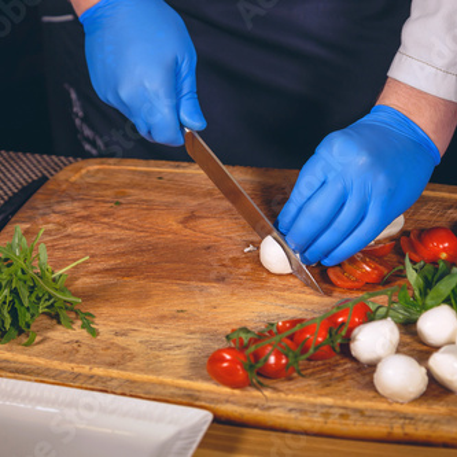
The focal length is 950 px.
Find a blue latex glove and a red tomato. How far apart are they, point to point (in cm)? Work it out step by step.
Blue latex glove: pixel (357, 185), depth ≈ 71.7 cm
Red tomato: pixel (365, 268), depth ≈ 72.7 cm
Offset across the image ≈ 6.3 cm
Depth offset = 72.7 - 71.7 = 1.0 cm
Distance = sqrt(offset across the image^2 + depth offset^2) = sqrt(6.3^2 + 1.0^2) = 6.4 cm
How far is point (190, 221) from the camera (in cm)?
79.7
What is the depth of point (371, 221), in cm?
72.6
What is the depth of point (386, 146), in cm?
72.6
